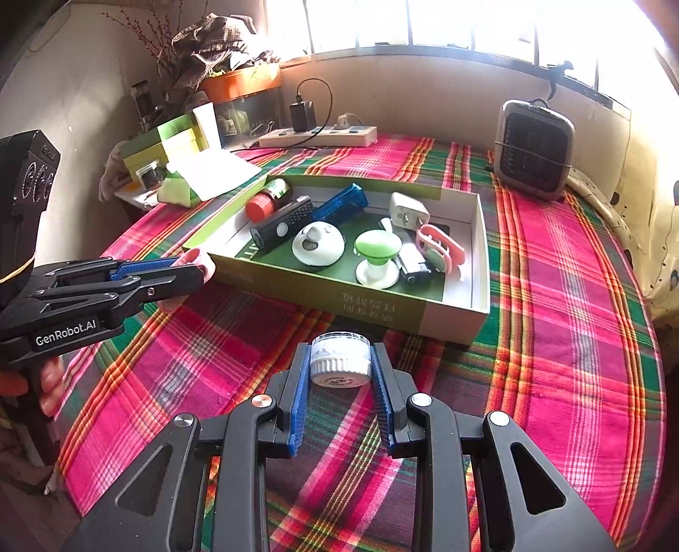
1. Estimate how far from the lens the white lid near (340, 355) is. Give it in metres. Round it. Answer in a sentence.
Seen from the camera, the white lid near (340, 355) lies at a depth of 0.11 m.
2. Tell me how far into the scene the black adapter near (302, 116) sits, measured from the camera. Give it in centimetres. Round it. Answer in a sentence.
The black adapter near (302, 116) has a depth from the camera of 46 cm.
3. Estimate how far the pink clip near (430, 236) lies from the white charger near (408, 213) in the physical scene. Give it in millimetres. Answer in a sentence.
The white charger near (408, 213) and the pink clip near (430, 236) sit about 28 mm from each other.
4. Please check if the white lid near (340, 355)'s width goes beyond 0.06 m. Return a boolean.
False
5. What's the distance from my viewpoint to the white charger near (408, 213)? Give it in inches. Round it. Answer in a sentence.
The distance between the lens and the white charger near (408, 213) is 8 in.
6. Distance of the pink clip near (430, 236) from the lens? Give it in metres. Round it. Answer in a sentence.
In camera coordinates, the pink clip near (430, 236) has a depth of 0.21 m.
